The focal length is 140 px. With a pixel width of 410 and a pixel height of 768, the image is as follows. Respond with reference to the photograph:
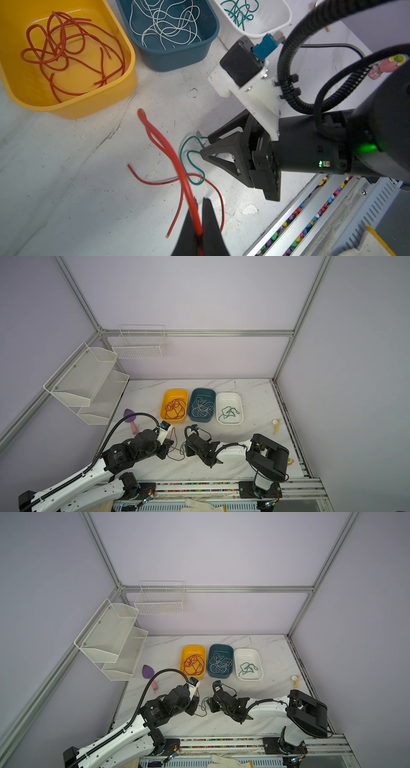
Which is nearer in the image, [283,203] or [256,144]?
[256,144]

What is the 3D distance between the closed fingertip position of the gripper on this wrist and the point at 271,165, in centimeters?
8.1

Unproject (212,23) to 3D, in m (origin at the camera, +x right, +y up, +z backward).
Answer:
(0.023, 0.189, -0.285)

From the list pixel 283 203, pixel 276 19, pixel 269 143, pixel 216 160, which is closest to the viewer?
pixel 269 143

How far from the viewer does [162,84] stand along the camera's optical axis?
290 mm

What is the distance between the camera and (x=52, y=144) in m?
0.229

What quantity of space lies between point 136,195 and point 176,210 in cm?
6.6

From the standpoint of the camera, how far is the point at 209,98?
29.8 centimetres

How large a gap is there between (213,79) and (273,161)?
9.5 centimetres

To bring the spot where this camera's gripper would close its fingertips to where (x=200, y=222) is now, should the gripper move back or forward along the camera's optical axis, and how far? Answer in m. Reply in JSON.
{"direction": "back", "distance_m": 0.028}

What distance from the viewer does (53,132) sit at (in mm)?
234

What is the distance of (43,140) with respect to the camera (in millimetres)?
228

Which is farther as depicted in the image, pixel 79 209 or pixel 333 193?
pixel 333 193

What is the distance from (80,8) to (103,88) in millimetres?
234

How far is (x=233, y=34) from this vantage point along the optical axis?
29.7cm

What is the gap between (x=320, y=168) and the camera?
0.435 ft

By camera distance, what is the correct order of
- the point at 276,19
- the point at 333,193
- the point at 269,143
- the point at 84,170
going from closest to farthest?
the point at 269,143 → the point at 84,170 → the point at 333,193 → the point at 276,19

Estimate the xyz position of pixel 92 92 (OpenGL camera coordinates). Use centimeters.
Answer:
(-14.8, 4.2, -19.7)

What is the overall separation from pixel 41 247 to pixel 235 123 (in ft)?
0.995

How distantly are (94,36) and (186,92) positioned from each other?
198mm

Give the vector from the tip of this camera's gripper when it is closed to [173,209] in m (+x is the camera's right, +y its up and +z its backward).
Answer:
(-0.044, -0.073, -0.136)

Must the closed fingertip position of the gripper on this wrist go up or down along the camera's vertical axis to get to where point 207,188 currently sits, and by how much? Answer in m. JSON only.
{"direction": "down", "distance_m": 0.050}

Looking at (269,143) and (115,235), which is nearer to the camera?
(269,143)

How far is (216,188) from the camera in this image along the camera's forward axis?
24.8 centimetres

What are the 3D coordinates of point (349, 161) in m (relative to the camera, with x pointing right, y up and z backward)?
(0.123, -0.027, -0.120)

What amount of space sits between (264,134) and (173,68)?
0.221 metres

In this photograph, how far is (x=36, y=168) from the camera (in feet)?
0.710
